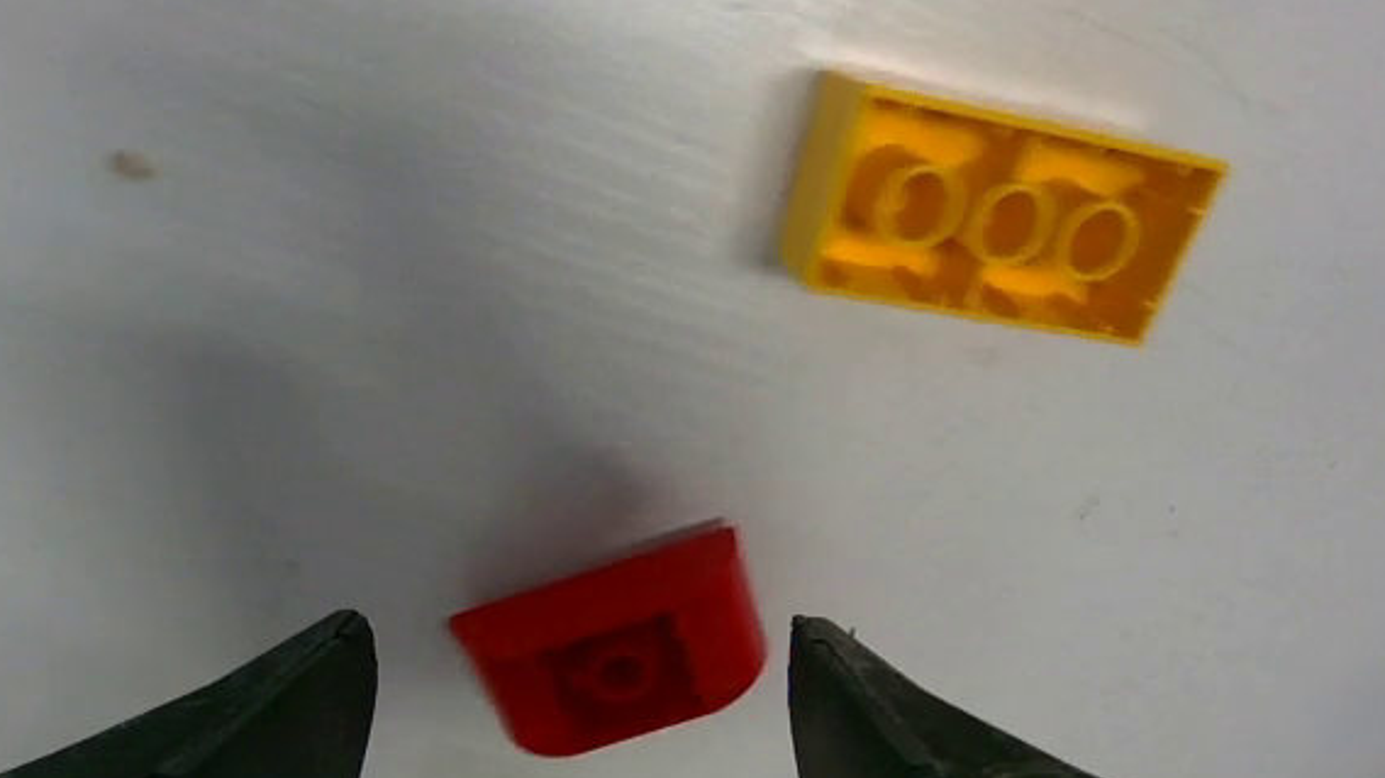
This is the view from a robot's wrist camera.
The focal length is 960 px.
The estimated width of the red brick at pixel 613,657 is 3.7 cm.
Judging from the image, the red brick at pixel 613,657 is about 5.7 cm long.
